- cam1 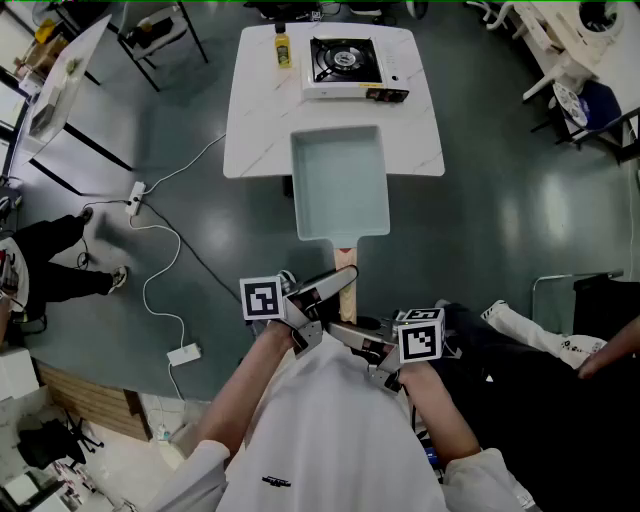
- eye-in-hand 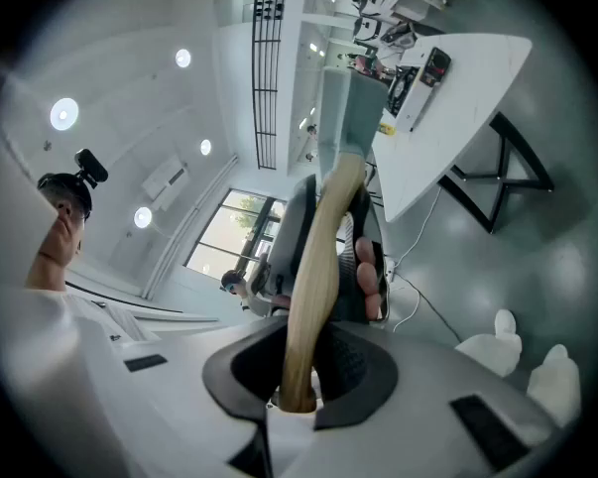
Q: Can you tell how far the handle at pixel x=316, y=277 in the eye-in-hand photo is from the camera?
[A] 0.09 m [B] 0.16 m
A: A
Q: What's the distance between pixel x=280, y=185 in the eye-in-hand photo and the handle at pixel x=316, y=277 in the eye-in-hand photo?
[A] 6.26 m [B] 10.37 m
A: A
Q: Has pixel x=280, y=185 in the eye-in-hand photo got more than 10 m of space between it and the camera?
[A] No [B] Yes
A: A
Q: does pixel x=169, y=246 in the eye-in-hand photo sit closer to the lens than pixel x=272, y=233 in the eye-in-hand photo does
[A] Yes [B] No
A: A
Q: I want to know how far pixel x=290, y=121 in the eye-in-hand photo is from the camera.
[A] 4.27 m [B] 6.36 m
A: A
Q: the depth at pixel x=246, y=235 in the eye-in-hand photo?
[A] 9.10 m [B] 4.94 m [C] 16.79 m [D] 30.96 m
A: B
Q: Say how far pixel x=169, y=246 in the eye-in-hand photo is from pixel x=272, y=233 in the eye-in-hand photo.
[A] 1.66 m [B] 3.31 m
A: B
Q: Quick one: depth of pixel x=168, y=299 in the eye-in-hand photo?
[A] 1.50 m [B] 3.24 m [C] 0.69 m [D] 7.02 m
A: B
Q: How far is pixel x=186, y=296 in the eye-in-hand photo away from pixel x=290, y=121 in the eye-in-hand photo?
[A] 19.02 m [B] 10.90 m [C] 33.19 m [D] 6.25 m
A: D
